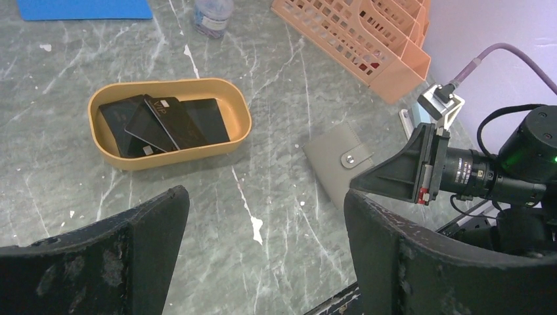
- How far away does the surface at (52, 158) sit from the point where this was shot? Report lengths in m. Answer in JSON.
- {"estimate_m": 0.317}
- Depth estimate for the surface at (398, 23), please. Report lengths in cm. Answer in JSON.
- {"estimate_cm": 63.4}
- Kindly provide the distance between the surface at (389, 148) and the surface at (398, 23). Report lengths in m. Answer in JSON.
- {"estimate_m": 0.302}
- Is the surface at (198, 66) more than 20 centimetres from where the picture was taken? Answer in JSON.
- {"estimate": true}
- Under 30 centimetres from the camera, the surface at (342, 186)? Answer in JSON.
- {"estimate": false}
